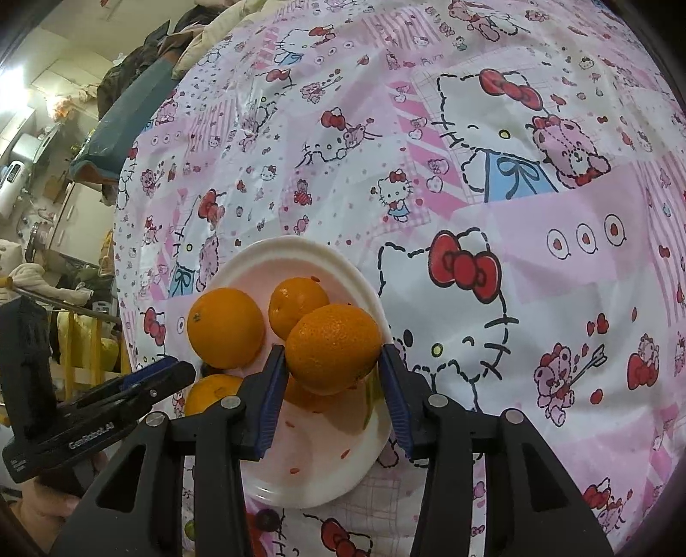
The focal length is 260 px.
Q1. Need depth of the spot at pixel (396, 178) from the camera.
A) 16.6 cm B) 29.8 cm C) 5.2 cm D) 9.3 cm
A1. A

Q2. Need depth of the spot at pixel (162, 215) from the camera.
A) 32.1 cm B) 9.7 cm C) 5.3 cm D) 17.6 cm
A2. A

Q3. Need depth of the spot at pixel (327, 420) from the camera.
A) 33.5 cm B) 146.8 cm C) 70.2 cm D) 16.0 cm
A3. D

Q4. Need depth of the spot at pixel (456, 128) from the camera.
A) 15.1 cm B) 24.6 cm
A4. A

